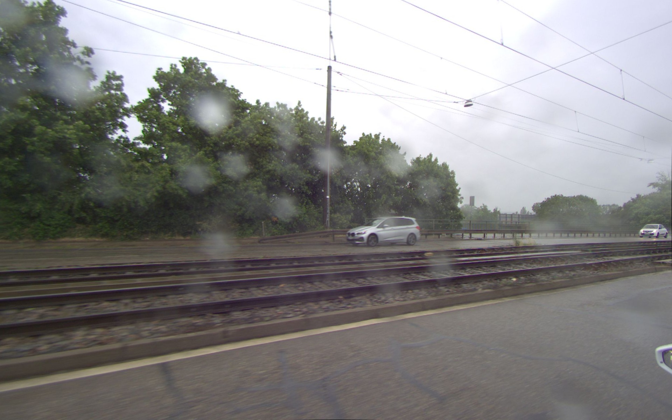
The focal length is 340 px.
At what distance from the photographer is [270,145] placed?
24.0 m

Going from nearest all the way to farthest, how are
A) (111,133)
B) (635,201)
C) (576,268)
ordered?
(576,268) < (111,133) < (635,201)

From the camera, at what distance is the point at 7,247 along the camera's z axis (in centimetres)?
1511

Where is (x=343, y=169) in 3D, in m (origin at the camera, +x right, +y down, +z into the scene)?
(0.42, -3.41, 28.65)

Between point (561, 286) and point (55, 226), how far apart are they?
21.5 metres

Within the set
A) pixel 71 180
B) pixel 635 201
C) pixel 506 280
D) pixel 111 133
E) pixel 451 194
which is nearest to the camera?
pixel 506 280

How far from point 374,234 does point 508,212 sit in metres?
60.7

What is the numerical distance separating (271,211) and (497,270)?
1747 cm

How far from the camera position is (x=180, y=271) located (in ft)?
28.6

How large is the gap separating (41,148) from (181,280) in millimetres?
14177

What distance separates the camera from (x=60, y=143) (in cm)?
1640

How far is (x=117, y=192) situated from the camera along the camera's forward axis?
1748 centimetres

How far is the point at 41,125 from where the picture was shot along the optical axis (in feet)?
56.7

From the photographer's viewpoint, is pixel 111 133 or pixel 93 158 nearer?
pixel 93 158

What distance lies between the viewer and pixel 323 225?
24986 millimetres

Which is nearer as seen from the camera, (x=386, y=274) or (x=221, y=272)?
(x=386, y=274)

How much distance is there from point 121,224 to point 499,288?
19182mm

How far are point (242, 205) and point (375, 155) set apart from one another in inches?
521

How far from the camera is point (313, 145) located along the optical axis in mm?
26710

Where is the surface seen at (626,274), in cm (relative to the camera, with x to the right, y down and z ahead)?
(763, 159, 914)

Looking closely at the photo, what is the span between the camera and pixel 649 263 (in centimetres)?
1106

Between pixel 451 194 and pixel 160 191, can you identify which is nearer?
pixel 160 191

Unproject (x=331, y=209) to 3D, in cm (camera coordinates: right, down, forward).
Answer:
(-57, -23, 2811)
